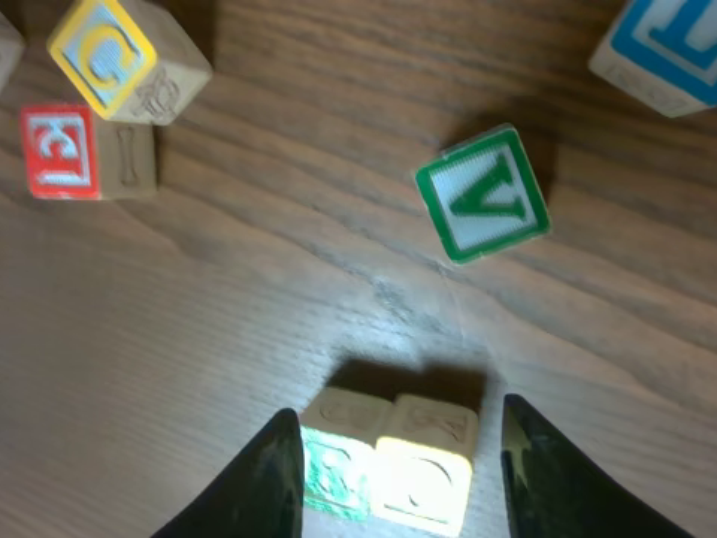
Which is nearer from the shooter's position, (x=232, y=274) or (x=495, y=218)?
(x=495, y=218)

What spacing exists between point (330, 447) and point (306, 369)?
1.50 inches

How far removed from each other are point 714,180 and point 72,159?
0.661 feet

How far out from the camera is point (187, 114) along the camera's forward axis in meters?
0.182

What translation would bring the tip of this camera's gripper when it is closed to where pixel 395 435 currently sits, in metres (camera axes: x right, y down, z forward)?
(0.006, 0.019, 0.060)

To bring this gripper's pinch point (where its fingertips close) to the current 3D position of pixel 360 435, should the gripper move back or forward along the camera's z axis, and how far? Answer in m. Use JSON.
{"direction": "forward", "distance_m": 0.064}

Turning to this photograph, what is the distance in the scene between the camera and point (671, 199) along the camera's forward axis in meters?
0.140

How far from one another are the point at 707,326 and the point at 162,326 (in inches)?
7.88

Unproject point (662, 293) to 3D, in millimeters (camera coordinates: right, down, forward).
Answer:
(96, 8, 146)

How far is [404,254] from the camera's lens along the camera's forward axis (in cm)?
16.9

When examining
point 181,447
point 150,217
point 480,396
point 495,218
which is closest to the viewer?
point 495,218

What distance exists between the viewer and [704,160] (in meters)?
0.136

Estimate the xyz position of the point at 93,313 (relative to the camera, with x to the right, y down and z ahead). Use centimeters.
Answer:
(-11.4, 1.9, 21.5)

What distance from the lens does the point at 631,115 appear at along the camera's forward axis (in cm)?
13.9

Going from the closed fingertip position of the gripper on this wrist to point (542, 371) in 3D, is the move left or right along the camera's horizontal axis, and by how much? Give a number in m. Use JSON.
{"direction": "right", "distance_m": 0.058}

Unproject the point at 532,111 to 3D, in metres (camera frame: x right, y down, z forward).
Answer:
(0.054, -0.049, 0.147)

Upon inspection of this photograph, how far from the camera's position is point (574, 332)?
157 millimetres

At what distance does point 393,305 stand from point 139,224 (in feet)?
0.353

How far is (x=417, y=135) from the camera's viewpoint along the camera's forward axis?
0.159 meters

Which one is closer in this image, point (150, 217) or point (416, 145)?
point (416, 145)

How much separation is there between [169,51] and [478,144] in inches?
4.00

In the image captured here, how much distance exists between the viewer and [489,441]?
174mm

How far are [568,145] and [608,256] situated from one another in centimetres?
3.7

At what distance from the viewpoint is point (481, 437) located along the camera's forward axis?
0.175 metres

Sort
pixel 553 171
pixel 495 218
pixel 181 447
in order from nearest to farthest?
1. pixel 495 218
2. pixel 553 171
3. pixel 181 447

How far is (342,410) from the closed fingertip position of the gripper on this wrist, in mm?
80

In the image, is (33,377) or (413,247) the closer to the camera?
(413,247)
